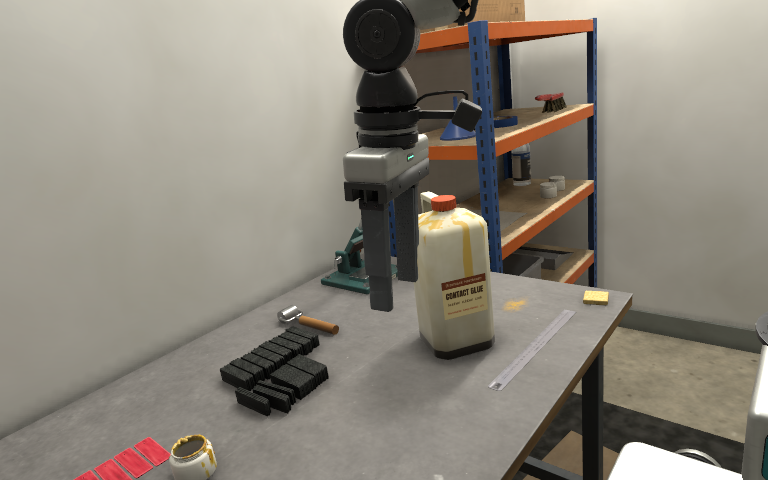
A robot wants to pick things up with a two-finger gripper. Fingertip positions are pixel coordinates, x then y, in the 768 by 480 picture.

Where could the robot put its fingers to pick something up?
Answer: [[579, 298], [613, 300]]

